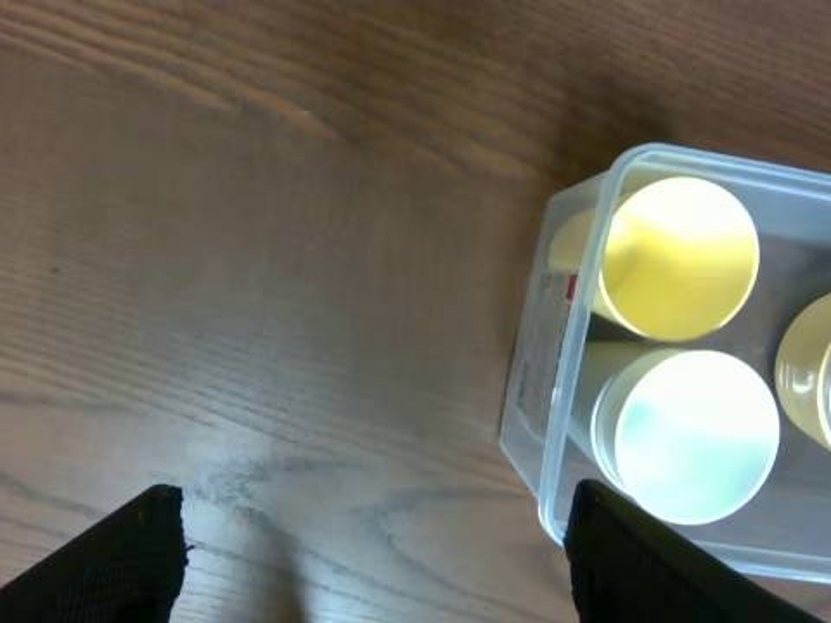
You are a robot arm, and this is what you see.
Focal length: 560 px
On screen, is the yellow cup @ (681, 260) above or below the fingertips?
Above.

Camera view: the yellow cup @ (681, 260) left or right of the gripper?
right

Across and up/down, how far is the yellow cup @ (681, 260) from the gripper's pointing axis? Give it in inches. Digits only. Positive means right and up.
6.6, -1.3

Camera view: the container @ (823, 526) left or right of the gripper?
right

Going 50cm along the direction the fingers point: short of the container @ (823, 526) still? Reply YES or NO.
NO.

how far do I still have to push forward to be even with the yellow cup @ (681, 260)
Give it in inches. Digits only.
8.2

